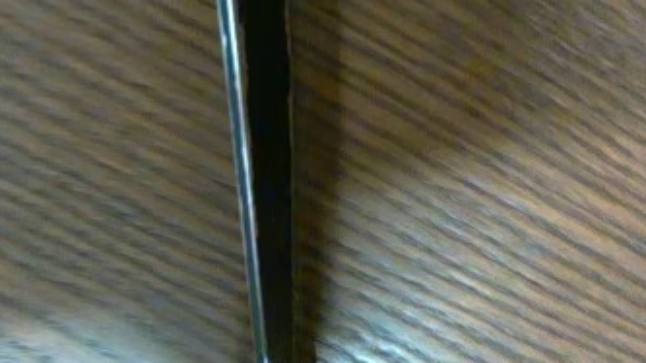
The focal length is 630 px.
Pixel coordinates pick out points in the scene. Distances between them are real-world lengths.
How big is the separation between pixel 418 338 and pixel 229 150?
0.042 m

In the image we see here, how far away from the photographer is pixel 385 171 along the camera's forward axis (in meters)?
0.089

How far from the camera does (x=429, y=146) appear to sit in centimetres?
8.9

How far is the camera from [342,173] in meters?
0.088

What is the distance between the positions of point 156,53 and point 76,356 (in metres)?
0.046

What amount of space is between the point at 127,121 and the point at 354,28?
0.032 meters

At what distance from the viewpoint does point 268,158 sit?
8.5 cm

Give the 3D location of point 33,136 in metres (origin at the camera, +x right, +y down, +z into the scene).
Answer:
(-0.038, -0.006, 0.079)

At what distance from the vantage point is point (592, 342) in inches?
4.10

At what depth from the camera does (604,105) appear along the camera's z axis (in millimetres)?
92

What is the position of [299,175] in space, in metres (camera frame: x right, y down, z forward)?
(-0.003, -0.001, 0.087)

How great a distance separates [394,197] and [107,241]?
41 millimetres

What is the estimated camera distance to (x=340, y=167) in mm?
88

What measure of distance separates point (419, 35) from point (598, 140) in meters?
0.031

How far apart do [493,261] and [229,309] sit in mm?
40

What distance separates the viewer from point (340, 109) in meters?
0.085

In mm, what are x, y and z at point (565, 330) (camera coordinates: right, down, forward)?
(38, 24, 103)

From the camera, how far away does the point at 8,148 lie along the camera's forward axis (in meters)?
0.079
